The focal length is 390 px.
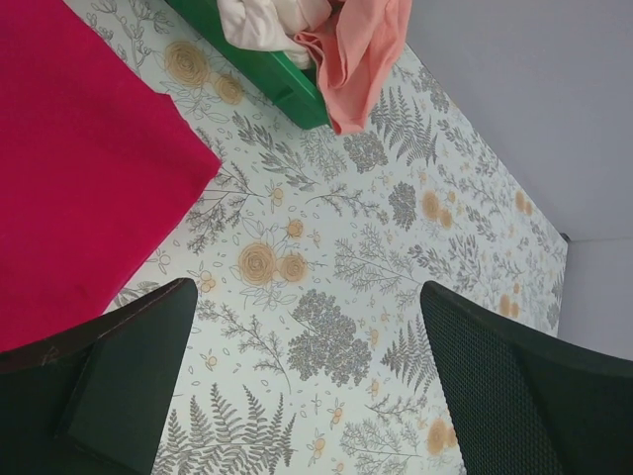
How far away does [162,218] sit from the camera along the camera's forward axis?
273 millimetres

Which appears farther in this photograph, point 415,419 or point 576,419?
point 415,419

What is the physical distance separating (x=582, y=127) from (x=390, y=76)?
325 millimetres

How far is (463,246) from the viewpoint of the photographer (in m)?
0.58

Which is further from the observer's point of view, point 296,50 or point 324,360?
point 324,360

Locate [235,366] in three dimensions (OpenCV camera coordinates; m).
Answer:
(-0.064, 0.110, 0.339)

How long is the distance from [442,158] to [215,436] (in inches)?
18.10

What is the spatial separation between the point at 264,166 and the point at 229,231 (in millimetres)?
72

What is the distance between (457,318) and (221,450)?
28.9 centimetres

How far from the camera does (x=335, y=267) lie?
42.0 centimetres

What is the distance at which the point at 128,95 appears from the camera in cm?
27.3

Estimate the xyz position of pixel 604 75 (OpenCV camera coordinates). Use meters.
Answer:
(0.385, -0.215, 0.499)

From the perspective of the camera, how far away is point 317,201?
0.41 meters

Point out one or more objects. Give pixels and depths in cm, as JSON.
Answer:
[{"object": "crumpled white cloth t-shirt", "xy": [262, 20], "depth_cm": 27.8}, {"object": "large salmon-pink cloth t-shirt", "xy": [361, 50], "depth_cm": 32.7}, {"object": "floral-printed tabletop", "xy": [326, 257], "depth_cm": 41.2}, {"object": "green hard-plastic tray", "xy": [272, 74], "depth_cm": 33.9}]

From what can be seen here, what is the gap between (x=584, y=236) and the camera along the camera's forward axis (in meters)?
0.85

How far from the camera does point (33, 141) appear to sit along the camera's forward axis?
234 mm

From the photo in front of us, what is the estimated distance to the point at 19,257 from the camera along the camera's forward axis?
222 millimetres

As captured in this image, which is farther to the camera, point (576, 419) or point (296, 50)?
point (296, 50)
